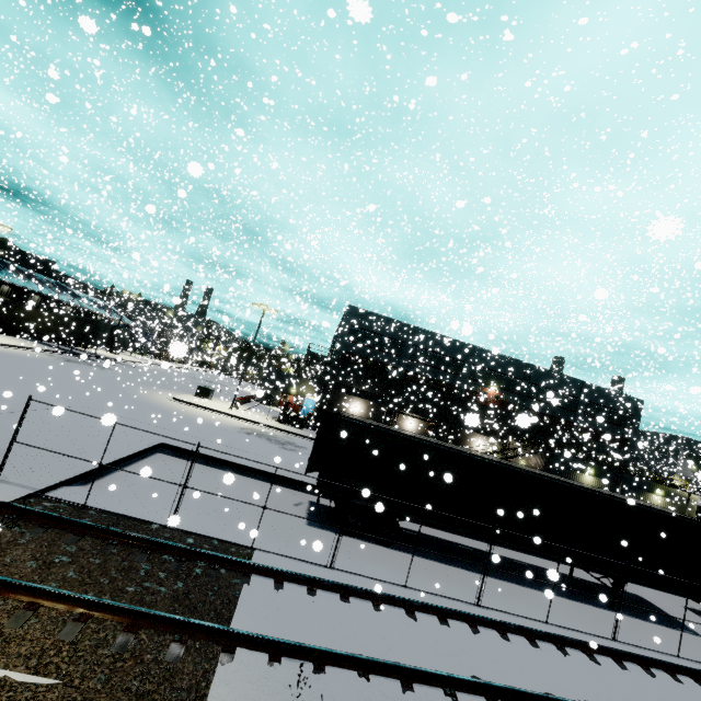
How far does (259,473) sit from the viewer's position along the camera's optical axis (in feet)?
51.5

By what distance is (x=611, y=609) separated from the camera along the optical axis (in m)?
13.1

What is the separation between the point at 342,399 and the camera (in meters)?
41.9

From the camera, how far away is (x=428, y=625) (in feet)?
24.9

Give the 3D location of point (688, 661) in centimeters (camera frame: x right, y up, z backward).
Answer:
(954, -877, -990)

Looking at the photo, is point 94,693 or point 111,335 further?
point 111,335

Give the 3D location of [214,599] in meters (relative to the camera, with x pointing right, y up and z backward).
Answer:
(-2.50, -4.57, -6.43)

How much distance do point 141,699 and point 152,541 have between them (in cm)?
336

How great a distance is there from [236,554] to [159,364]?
203 feet

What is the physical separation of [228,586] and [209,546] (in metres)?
1.58

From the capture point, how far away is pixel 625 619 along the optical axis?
12539mm

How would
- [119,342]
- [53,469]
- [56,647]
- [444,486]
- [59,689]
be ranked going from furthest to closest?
[119,342], [444,486], [53,469], [56,647], [59,689]

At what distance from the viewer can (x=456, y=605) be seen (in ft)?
29.4

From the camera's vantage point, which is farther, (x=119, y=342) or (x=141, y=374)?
(x=119, y=342)

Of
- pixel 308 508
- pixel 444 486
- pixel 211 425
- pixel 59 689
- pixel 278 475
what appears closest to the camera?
pixel 59 689

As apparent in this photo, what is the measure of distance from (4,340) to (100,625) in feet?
132

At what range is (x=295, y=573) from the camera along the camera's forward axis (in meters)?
7.68

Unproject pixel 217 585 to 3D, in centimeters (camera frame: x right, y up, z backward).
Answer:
(-260, -460, -686)

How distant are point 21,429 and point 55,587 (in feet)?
29.5

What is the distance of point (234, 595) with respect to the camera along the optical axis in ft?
22.1

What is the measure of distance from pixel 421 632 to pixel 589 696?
338 cm

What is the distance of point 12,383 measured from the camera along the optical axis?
1867 centimetres

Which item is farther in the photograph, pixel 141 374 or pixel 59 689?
pixel 141 374
